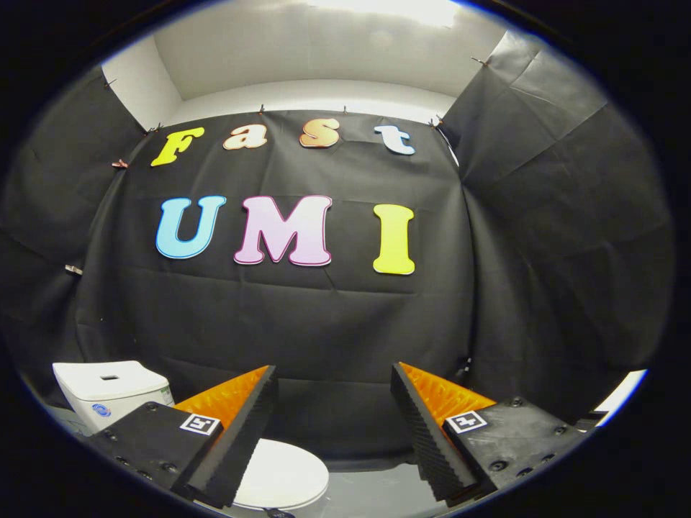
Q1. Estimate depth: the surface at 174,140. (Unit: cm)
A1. 95.6 centimeters

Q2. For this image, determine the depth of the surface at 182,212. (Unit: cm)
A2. 82.6 centimeters

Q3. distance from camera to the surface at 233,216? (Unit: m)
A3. 0.839 meters

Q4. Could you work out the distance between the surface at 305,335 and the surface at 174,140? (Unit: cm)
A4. 145.1 centimeters

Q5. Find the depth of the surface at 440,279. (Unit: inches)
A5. 32.5 inches

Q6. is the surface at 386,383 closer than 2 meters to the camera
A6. yes

